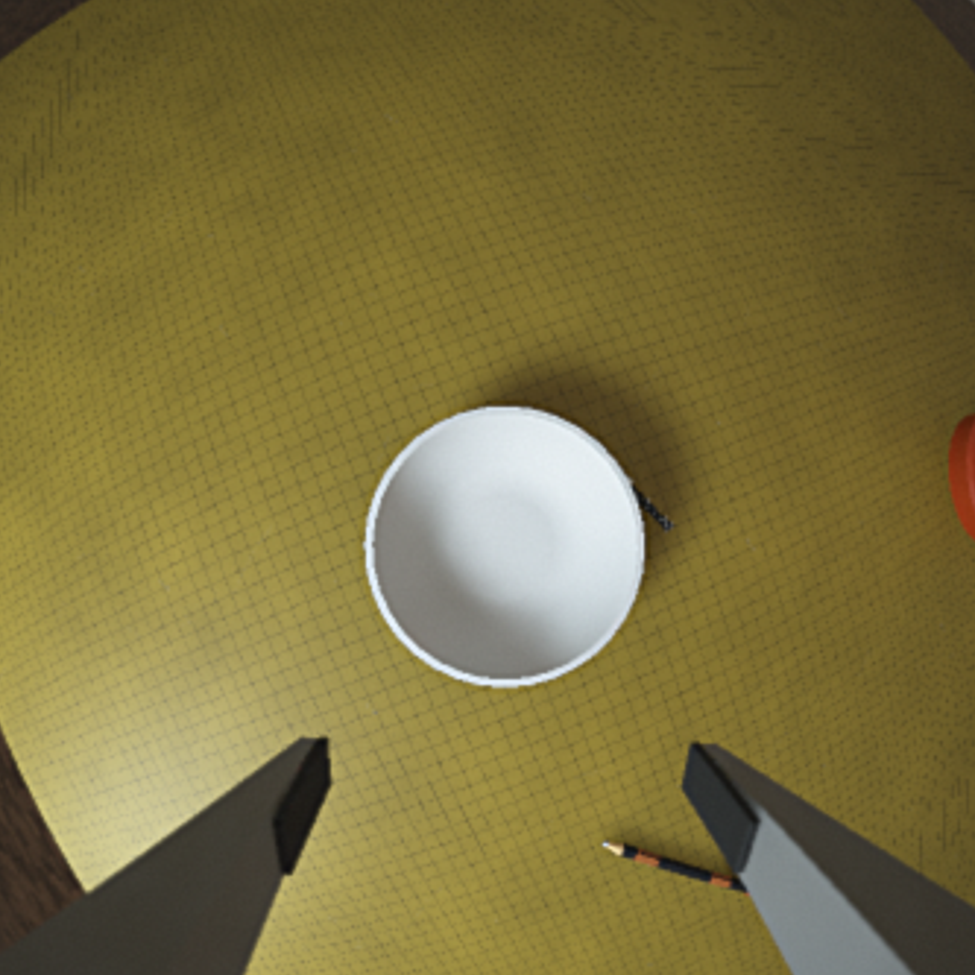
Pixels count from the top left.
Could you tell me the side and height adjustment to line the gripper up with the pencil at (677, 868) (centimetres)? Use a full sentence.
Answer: The end effector points straight at the pencil at (677, 868) after shifting 10.2 centimeters right and 14.2 centimeters down.
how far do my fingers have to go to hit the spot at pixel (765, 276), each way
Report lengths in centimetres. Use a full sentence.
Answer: For the jaws to reach the spot at pixel (765, 276), they need to travel 15.6 centimeters right, 17.7 centimeters up and 17.3 centimeters forward.
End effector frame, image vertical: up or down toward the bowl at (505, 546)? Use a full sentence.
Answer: Judging by the wrist camera, the tool tip reaches alignment with the bowl at (505, 546) by moving up.
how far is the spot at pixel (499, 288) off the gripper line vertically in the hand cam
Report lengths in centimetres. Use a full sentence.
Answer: In the gripper frame, the vertical correction needed to align with the spot at pixel (499, 288) is 15.2 centimeters up.
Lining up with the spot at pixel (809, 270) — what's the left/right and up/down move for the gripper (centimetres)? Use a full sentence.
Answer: To aim the arm at the spot at pixel (809, 270), jog it 19.0 centimeters right and 18.9 centimeters up.
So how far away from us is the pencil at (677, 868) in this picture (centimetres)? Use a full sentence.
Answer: From where the picture was taken, the pencil at (677, 868) is about 25.1 centimeters away.
